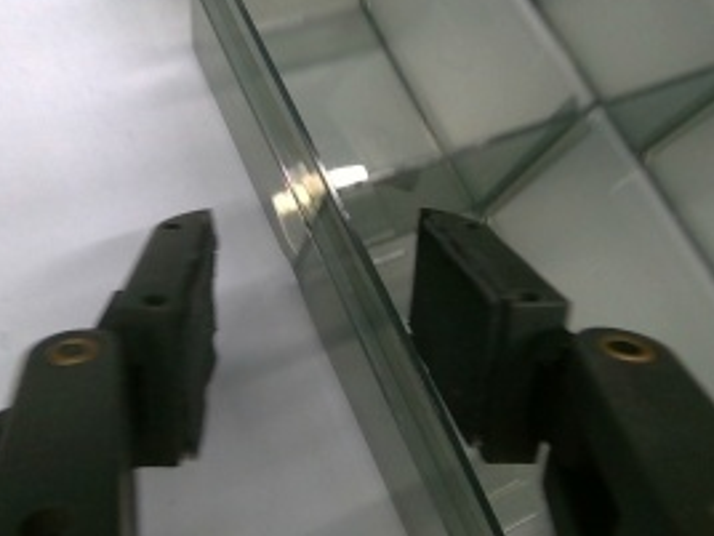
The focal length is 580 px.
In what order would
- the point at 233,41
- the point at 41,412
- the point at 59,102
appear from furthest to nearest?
the point at 59,102, the point at 233,41, the point at 41,412

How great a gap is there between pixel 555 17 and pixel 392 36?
0.048 meters

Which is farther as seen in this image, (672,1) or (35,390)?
(672,1)

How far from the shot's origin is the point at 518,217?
0.126m

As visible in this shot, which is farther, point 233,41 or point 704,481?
point 233,41

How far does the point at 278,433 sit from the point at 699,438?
0.234 ft

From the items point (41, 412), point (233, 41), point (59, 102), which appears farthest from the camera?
point (59, 102)

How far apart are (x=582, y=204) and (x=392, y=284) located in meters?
0.039

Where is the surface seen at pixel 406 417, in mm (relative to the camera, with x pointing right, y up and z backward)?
(6, -20, -80)

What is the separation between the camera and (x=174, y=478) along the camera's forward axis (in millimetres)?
104

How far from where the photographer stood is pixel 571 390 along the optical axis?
74 mm

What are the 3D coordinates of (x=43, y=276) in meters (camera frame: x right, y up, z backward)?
(-0.063, -0.002, -0.108)

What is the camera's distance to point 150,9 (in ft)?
0.443

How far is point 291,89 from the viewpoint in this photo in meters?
0.137

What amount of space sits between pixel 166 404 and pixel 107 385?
1.4 centimetres

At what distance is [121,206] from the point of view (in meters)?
0.117

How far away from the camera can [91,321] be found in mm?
108

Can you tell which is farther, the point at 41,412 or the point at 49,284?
the point at 49,284

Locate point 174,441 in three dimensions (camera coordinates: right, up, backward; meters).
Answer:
(-0.024, -0.023, -0.074)

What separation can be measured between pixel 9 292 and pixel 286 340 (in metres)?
0.056

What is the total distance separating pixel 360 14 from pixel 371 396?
0.322 feet

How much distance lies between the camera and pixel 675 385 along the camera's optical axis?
6.9 centimetres

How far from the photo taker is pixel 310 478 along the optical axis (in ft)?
0.361
